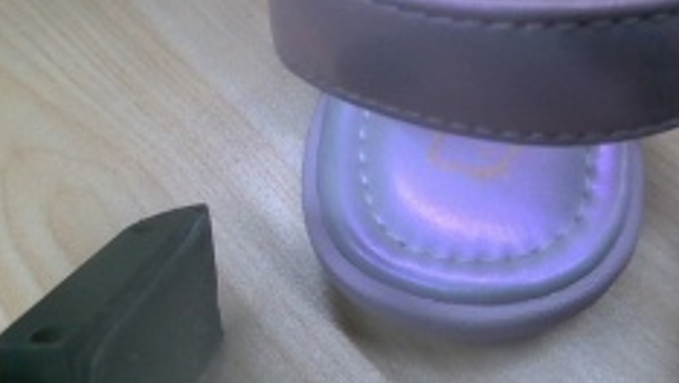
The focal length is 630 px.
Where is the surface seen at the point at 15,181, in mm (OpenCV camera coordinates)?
(-59, -2, 124)

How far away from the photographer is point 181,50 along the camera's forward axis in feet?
0.446

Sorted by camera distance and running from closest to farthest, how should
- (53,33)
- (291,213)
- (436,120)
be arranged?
(436,120) → (291,213) → (53,33)

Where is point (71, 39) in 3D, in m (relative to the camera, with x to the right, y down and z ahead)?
(-0.056, -0.032, 0.141)

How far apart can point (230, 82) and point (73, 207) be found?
1.47 inches

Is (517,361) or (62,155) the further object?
(62,155)

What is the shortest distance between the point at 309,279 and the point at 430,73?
0.184 ft

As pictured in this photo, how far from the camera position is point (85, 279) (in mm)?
74

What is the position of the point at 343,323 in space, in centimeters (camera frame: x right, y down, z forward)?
(0.1, 2.1, 10.3)

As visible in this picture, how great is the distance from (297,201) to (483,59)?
64mm

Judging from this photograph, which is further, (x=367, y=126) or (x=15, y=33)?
(x=15, y=33)

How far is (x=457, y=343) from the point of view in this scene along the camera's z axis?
3.88 inches

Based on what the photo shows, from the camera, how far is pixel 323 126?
106mm

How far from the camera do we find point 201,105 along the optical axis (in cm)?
12.8

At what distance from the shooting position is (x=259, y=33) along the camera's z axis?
136 millimetres

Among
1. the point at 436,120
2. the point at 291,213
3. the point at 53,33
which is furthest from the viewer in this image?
the point at 53,33

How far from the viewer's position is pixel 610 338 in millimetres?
96

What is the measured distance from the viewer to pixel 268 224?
0.113 metres

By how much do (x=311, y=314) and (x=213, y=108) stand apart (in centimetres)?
4.8

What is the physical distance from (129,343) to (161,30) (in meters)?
0.088

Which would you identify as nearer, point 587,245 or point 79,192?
point 587,245

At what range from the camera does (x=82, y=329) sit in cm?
6.3
